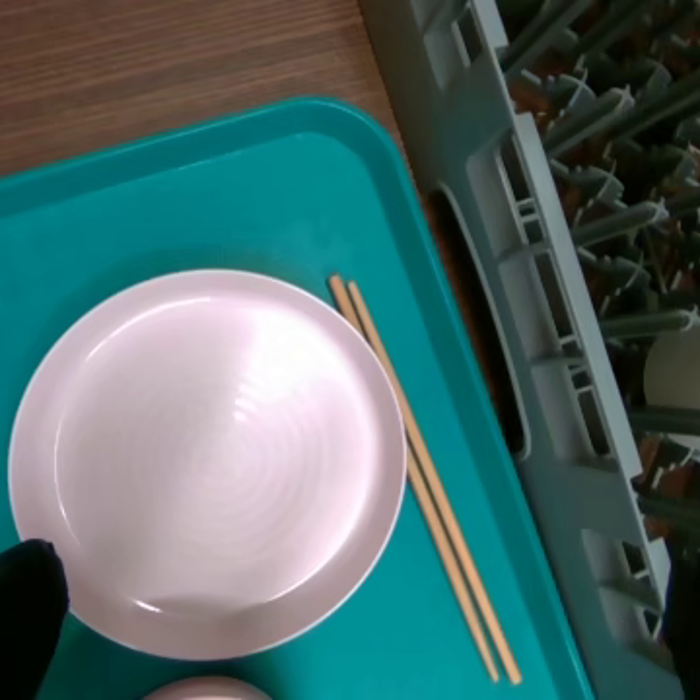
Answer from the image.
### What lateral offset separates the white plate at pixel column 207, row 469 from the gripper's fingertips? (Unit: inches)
Left: 3.2 in

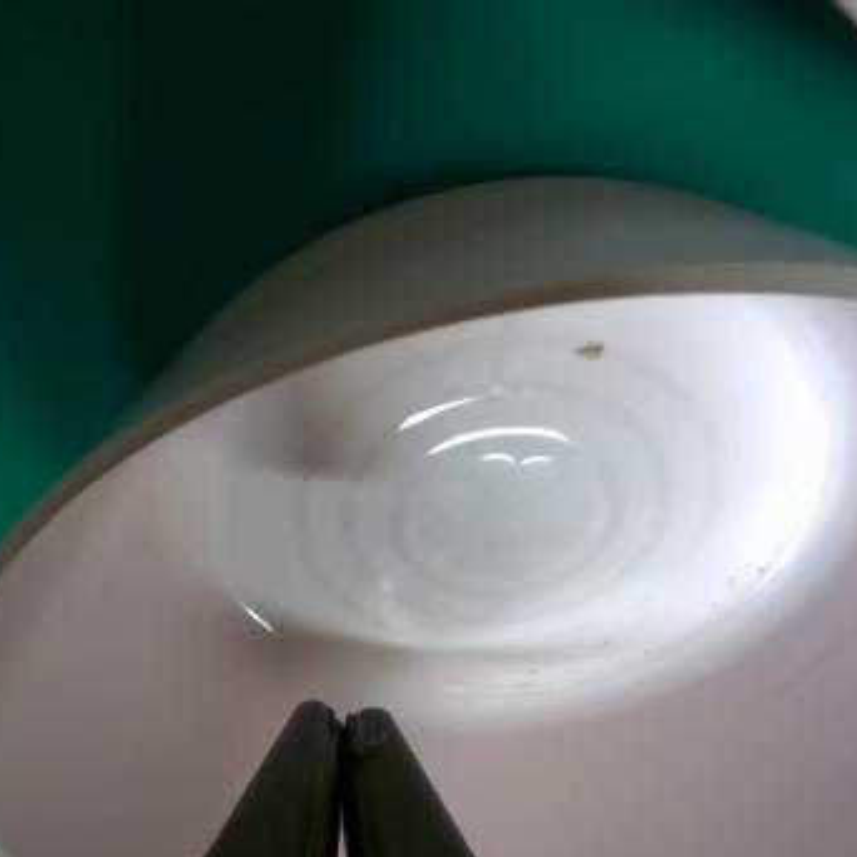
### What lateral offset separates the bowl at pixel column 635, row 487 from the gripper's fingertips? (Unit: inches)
Right: 1.6 in

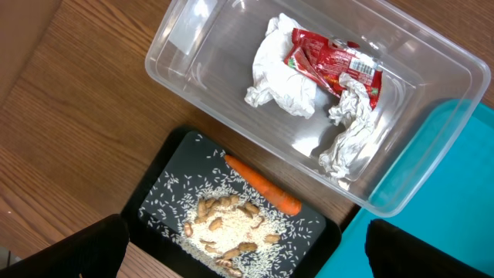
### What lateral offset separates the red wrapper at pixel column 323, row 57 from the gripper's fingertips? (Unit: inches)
Right: 3.7 in

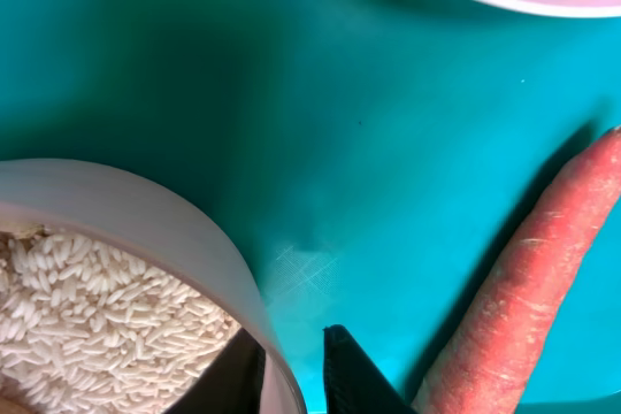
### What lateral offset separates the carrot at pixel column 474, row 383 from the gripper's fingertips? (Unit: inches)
Right: 2.3 in

